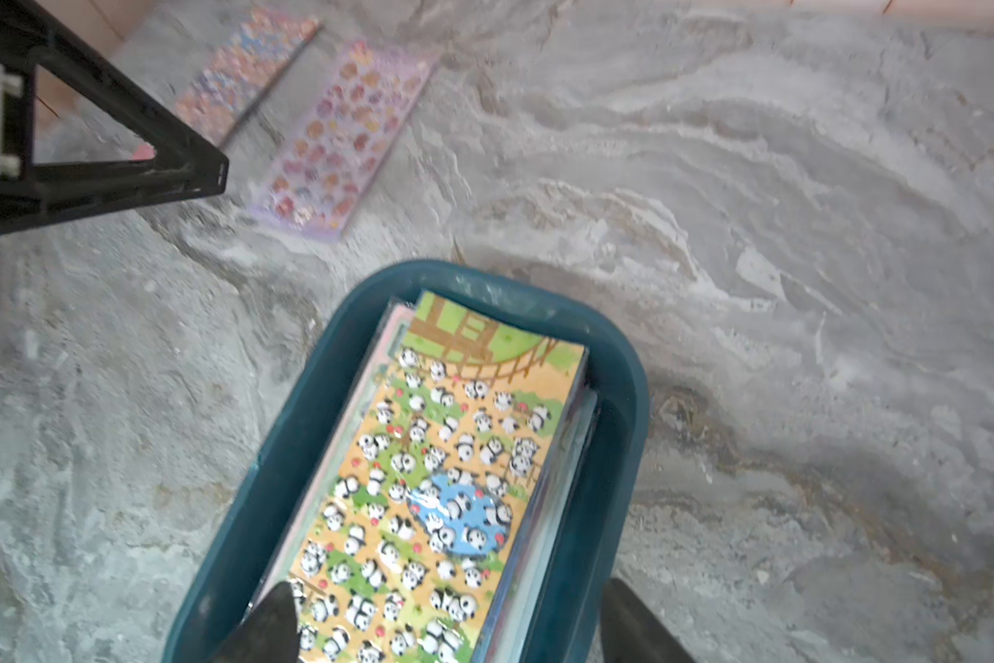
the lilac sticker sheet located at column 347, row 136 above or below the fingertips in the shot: above
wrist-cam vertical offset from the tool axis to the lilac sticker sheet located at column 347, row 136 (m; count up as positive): 0.079
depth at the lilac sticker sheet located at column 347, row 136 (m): 0.390
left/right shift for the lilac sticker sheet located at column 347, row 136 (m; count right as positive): -0.097
